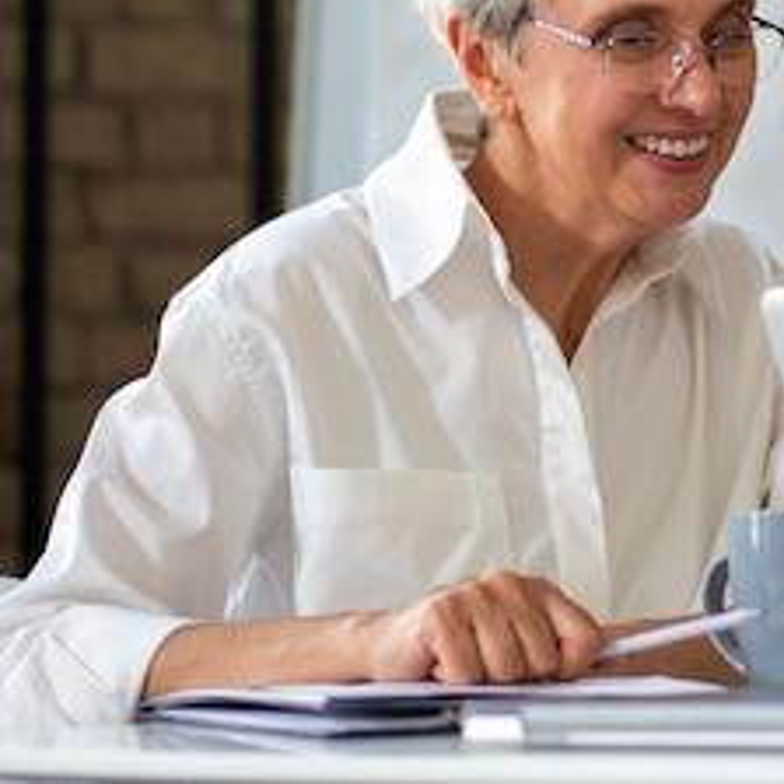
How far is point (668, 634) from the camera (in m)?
3.223
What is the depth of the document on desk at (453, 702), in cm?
309.7
